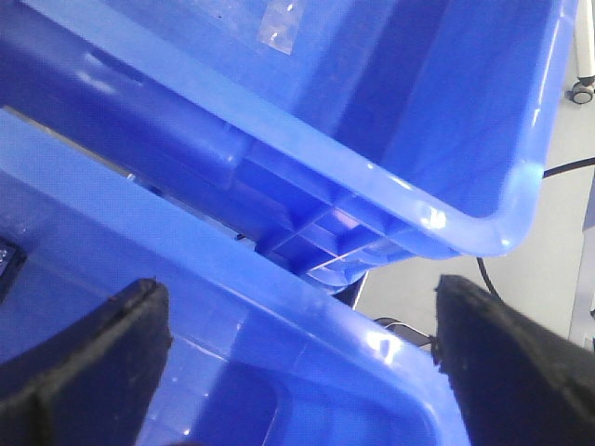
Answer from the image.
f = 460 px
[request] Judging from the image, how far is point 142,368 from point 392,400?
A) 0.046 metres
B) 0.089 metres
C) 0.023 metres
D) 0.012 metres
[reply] B)
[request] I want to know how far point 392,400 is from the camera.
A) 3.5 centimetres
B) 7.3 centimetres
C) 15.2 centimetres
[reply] C)
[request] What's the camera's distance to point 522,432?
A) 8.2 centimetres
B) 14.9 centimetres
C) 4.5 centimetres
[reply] A)
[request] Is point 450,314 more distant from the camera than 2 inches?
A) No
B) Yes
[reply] B)
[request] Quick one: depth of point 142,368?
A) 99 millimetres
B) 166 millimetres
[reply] A)
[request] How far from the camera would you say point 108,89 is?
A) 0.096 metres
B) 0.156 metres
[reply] B)
